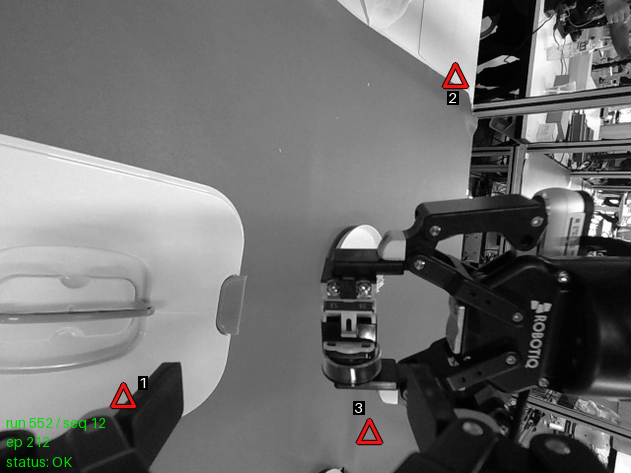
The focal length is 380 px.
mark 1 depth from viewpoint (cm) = 33.5
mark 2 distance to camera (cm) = 109.8
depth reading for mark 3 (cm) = 97.0
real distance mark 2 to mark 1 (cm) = 113.4
